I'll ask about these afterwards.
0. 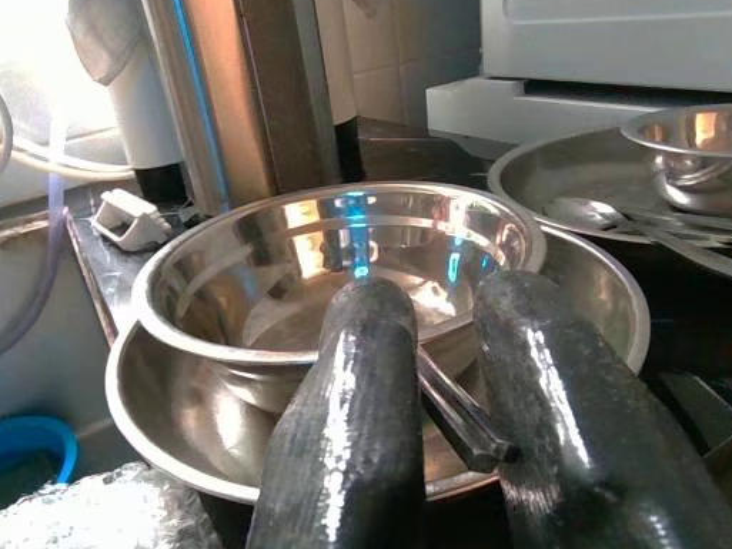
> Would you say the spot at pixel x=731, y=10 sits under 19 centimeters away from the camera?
Nope
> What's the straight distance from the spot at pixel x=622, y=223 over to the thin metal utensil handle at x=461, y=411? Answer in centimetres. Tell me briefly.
About 19.7 centimeters apart.
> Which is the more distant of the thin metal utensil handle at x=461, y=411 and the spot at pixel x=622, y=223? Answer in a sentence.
The spot at pixel x=622, y=223 is further away.
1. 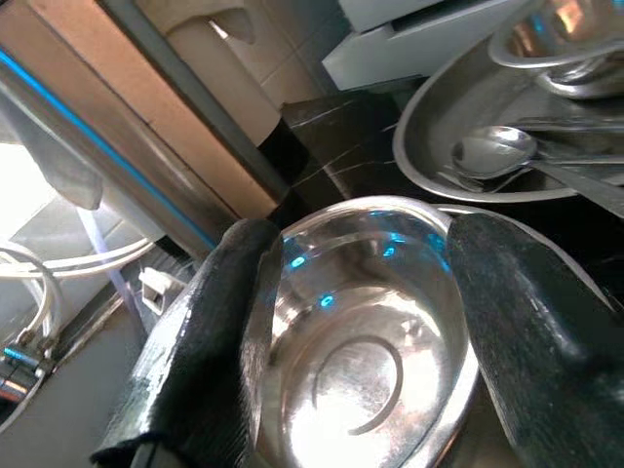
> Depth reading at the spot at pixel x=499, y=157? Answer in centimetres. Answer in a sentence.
It's about 20.3 centimeters away.
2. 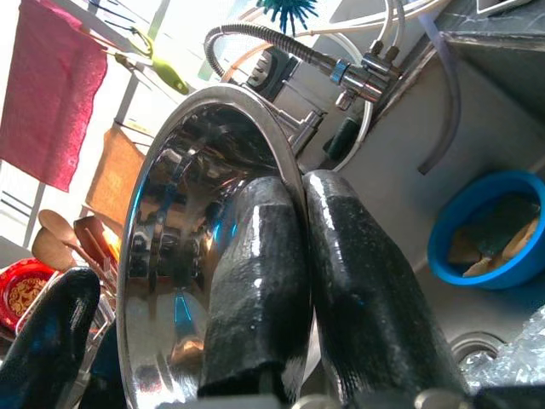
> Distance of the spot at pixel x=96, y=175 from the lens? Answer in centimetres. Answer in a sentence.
It's 64.7 centimeters away.
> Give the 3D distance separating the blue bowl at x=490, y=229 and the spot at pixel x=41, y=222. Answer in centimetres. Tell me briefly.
Looks like 76.0 centimeters.
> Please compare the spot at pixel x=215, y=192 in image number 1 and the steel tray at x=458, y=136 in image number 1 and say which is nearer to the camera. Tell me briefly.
Going with the steel tray at x=458, y=136 in image number 1.
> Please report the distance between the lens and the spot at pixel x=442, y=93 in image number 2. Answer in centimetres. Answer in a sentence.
The spot at pixel x=442, y=93 in image number 2 sits about 41.8 centimeters away.
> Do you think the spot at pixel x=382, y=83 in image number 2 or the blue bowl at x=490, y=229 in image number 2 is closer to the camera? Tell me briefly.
The spot at pixel x=382, y=83 in image number 2, I think.
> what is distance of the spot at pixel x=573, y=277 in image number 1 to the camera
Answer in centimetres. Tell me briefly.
6.6 centimeters.
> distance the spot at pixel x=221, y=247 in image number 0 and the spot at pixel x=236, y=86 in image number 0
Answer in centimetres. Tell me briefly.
15.9 centimeters
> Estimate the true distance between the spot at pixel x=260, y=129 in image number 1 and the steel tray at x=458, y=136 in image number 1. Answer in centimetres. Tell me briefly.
Close to 22.6 centimeters.
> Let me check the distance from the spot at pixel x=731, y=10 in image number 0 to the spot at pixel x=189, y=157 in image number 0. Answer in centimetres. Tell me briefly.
Roughly 35.4 centimeters in a straight line.
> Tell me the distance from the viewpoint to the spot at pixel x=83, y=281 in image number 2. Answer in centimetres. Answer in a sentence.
The spot at pixel x=83, y=281 in image number 2 sits about 14.6 centimeters away.
